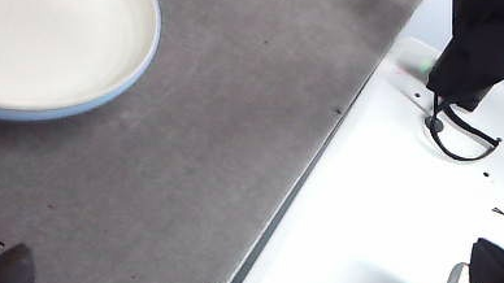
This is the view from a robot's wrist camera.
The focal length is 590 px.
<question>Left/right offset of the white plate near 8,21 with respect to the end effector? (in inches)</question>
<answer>Left: 8.2 inches</answer>
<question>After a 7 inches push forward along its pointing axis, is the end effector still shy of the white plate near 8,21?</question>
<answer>Yep</answer>
